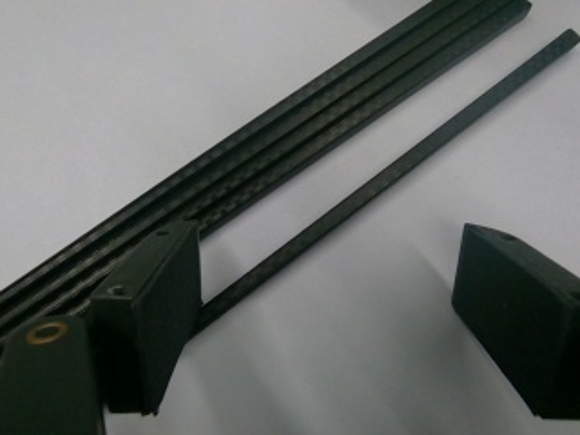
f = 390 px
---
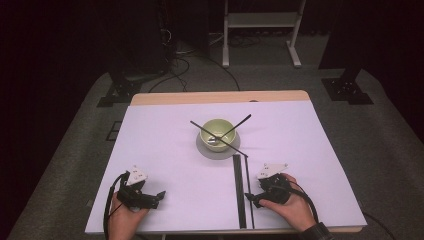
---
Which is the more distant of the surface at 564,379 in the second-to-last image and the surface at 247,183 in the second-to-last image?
The surface at 247,183 in the second-to-last image.

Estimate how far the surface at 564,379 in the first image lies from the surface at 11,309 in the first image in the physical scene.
124 mm.

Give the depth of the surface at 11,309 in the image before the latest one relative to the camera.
102 mm.

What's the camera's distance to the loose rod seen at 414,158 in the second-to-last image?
122 mm.

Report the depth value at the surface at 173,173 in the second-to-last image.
117 mm.

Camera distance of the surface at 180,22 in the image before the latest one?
146 mm.

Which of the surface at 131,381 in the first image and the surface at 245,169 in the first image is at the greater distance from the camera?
The surface at 245,169 in the first image.

